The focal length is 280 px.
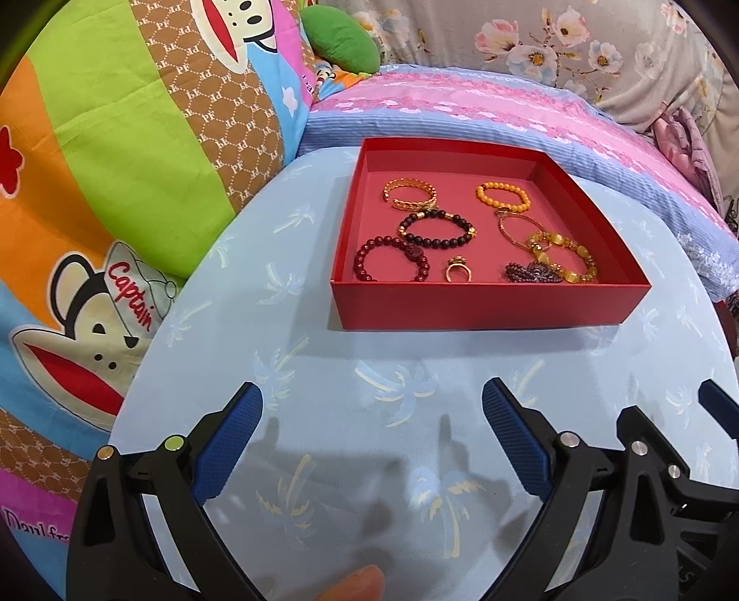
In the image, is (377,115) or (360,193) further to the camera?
(377,115)

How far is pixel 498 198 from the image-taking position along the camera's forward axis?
290mm

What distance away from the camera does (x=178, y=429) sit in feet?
0.492

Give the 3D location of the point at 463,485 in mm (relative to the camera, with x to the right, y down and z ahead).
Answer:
(52, 103, 127)

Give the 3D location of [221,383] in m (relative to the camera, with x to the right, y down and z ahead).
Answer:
(-0.103, 0.057, 0.173)

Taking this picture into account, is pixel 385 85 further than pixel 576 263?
Yes

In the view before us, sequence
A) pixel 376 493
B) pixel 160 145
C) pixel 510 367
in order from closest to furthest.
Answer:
pixel 376 493 → pixel 510 367 → pixel 160 145

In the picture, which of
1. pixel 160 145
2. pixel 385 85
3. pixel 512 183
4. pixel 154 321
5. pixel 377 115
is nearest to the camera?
pixel 160 145

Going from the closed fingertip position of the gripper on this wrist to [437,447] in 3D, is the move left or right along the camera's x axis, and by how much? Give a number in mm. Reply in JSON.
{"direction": "right", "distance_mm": 39}

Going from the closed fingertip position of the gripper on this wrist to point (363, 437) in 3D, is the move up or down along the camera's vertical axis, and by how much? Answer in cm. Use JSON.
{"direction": "down", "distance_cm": 4.4}

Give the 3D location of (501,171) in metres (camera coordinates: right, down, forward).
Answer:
(0.172, -0.168, 0.315)

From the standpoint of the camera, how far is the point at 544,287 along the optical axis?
0.145 m

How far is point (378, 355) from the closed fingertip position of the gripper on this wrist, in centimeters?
5.3

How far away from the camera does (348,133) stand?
441 mm

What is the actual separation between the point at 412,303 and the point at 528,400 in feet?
0.324

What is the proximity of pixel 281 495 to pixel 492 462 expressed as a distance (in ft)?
0.402

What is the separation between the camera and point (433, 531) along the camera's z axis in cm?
11.2

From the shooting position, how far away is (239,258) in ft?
0.822

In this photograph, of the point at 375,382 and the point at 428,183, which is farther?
the point at 428,183

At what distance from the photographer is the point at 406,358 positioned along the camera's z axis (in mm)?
180

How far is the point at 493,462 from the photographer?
0.436 ft

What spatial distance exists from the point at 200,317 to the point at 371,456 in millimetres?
174

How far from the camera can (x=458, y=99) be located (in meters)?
0.504

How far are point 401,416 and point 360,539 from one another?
0.078 metres

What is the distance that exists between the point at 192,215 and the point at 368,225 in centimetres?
18.9

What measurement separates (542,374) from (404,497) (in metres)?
0.119

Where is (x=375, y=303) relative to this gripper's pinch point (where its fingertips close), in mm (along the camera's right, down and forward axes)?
(4, -33, 37)
